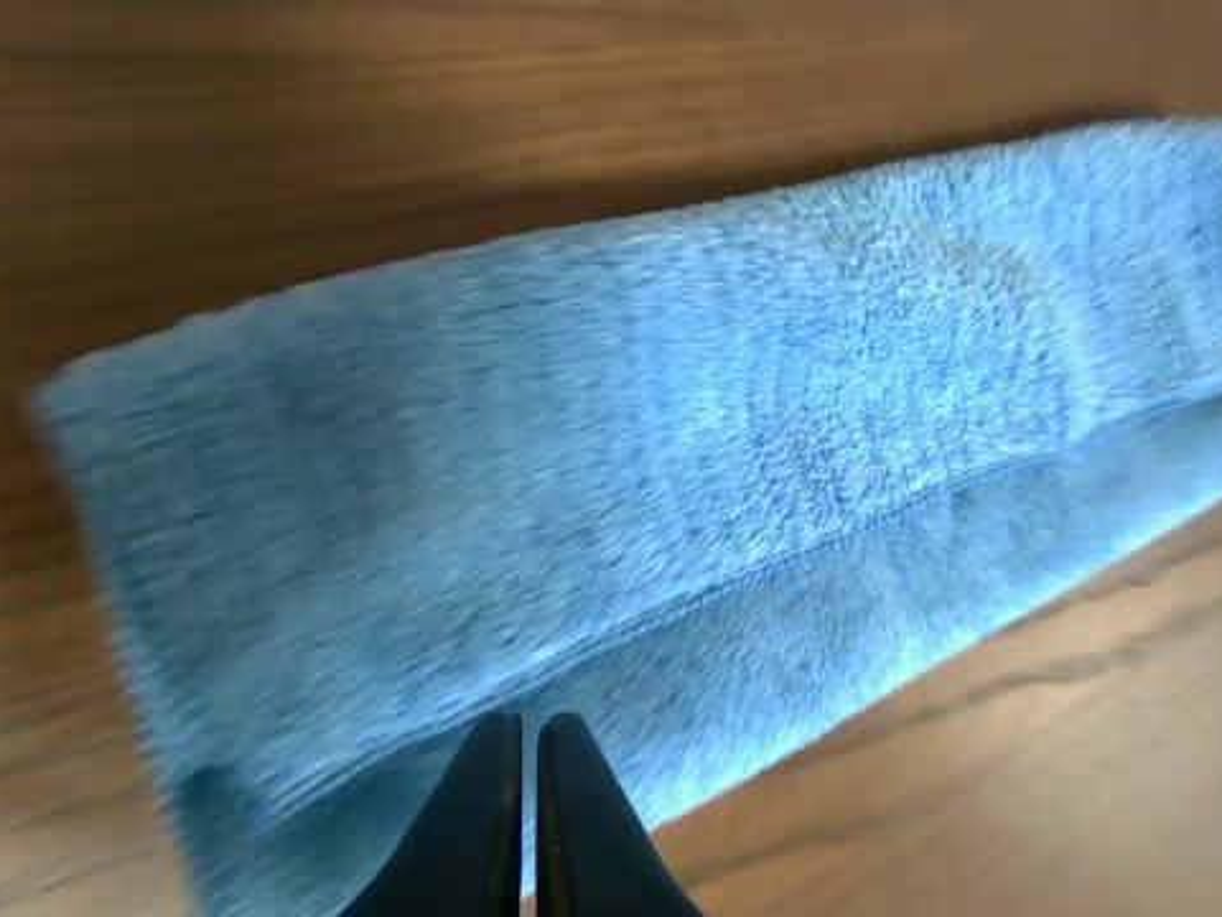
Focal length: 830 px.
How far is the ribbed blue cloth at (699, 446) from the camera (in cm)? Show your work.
True span ≈ 10.7 cm
Edge pixels: (637, 218), (784, 753)
Apparent span = √((784 - 637)² + (753 - 218)²) = 555 px
Distance from the camera = focal length · true span / apparent span = 830 · 10.7 / 555 = 16.0 cm
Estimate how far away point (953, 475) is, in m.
0.190
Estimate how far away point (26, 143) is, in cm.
12.6
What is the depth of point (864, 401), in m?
0.176
